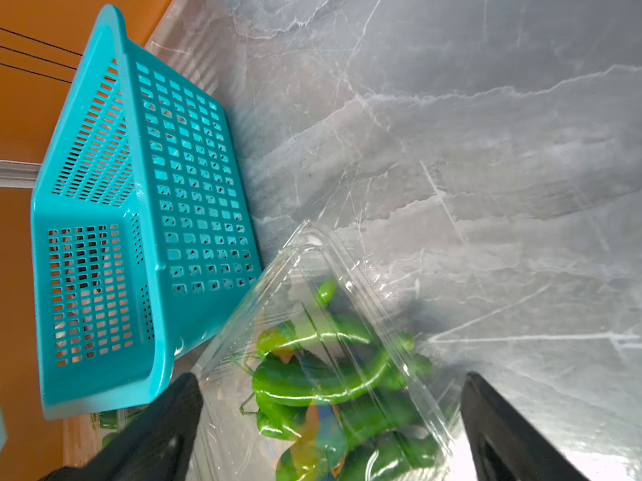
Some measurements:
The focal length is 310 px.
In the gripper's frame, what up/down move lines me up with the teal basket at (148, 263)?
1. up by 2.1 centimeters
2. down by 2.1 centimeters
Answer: 2
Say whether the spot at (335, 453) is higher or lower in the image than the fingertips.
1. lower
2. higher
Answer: 1
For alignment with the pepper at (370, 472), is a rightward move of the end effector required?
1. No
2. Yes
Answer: 2
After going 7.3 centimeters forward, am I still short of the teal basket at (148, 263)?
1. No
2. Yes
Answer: 2
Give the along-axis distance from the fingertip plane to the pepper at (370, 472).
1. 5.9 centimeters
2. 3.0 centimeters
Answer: 2
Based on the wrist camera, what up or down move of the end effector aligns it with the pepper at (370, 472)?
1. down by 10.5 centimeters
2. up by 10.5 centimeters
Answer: 1
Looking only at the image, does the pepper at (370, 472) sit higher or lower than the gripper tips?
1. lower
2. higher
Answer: 1
